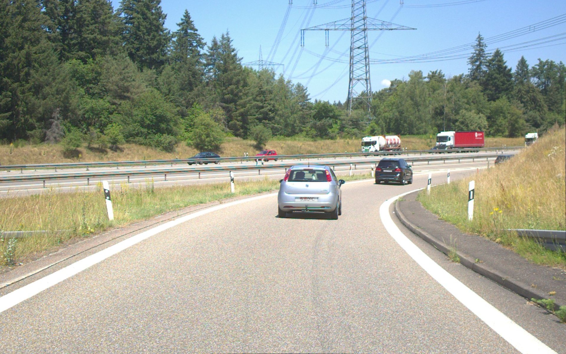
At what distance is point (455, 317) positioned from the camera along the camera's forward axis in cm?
1036

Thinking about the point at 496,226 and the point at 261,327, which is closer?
the point at 261,327

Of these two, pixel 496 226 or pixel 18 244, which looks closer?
pixel 18 244

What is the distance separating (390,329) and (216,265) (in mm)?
5936

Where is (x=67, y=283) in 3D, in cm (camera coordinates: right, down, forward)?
(-267, 137, 1259)

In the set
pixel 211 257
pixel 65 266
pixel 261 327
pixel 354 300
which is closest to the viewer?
pixel 261 327

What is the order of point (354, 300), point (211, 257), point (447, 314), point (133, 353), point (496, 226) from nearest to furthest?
point (133, 353) < point (447, 314) < point (354, 300) < point (211, 257) < point (496, 226)

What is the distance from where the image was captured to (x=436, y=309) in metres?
11.0

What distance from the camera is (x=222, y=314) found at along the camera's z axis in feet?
34.0

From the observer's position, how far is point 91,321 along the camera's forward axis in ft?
32.0

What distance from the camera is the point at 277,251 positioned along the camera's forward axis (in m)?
17.6

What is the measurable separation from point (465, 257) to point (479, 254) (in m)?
0.40

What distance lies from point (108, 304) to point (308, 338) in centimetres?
280

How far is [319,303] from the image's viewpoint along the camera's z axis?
11.4 meters

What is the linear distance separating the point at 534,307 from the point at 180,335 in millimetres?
4339

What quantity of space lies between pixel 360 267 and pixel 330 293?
3.12 metres

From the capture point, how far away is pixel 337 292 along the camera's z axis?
40.5 feet

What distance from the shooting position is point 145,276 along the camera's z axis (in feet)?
44.4

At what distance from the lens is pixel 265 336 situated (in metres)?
9.13

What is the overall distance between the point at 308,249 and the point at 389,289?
5.60m

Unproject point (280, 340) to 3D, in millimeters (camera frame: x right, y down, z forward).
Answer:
(-9, 1467, 8928)

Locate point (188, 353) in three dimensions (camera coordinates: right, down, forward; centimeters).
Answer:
(-75, 145, 818)

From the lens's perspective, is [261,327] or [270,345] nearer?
[270,345]
